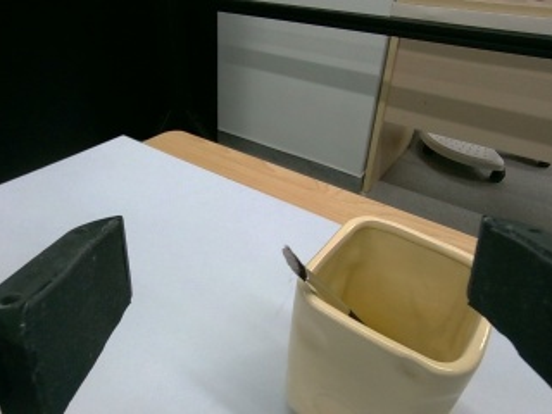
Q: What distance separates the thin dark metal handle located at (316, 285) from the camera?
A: Around 0.17 meters
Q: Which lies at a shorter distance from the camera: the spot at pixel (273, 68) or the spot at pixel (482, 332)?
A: The spot at pixel (482, 332)
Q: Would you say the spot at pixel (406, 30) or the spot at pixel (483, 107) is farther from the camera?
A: The spot at pixel (483, 107)
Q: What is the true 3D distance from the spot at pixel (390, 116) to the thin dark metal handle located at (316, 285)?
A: Around 1.36 meters
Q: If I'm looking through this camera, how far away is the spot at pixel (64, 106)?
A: Around 1.26 meters
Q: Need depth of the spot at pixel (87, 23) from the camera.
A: Around 1.23 meters
